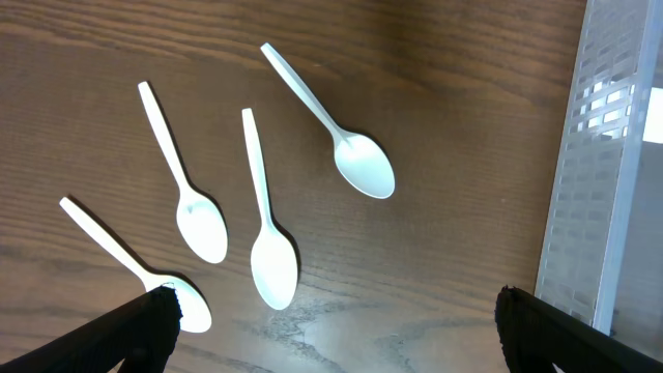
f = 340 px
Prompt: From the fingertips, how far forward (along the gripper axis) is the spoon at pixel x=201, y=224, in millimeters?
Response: 170 mm

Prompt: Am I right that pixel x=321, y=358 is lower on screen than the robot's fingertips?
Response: yes

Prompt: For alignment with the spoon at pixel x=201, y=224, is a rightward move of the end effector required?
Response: no

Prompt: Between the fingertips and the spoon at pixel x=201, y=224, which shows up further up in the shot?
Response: the spoon at pixel x=201, y=224

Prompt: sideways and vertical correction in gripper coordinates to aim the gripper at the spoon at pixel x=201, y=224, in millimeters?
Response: left by 112 mm and down by 81 mm

